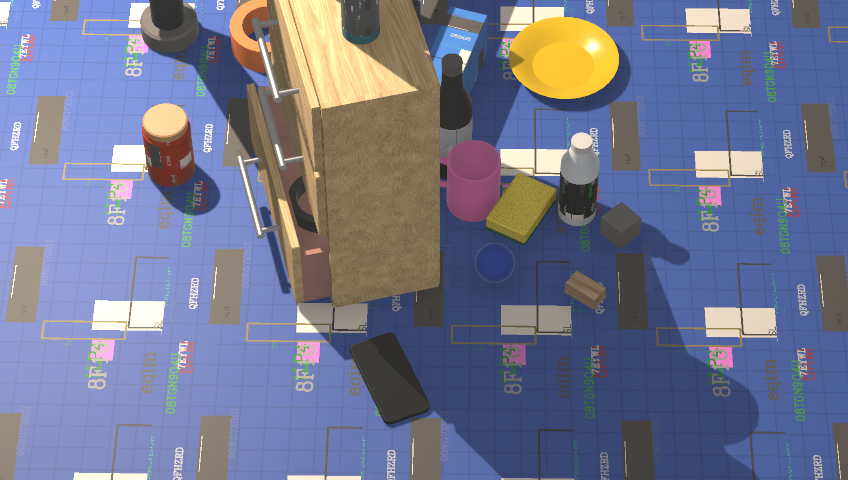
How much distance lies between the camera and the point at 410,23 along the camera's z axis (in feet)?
10.851

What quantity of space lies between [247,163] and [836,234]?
0.865m

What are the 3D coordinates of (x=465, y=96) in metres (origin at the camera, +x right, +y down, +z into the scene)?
(0.060, -0.207, 3.589)

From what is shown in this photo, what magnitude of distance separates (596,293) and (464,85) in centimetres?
41.5

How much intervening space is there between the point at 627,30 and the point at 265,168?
656mm

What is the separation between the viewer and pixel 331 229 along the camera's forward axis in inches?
134.57

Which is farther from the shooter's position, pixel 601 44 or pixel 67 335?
pixel 601 44

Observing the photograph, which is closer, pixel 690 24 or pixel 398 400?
pixel 398 400

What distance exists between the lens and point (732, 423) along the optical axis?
343.8 cm

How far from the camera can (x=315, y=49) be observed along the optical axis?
10.761 ft

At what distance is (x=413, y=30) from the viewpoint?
330.0cm

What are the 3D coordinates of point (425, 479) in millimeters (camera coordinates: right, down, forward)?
(2, 325, 3385)

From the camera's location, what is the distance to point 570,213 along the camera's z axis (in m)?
3.631

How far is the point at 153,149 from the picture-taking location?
3.630 metres

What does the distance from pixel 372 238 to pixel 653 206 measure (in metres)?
0.465

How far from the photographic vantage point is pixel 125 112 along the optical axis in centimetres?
378.8
